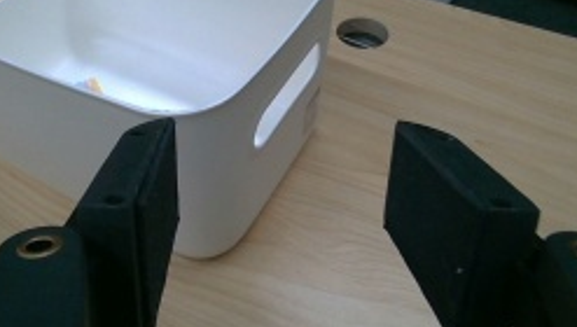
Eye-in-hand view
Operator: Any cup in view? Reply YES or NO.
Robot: NO
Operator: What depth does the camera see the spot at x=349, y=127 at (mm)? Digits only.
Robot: 416
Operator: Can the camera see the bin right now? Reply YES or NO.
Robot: YES
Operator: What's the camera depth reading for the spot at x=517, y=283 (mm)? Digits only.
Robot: 78
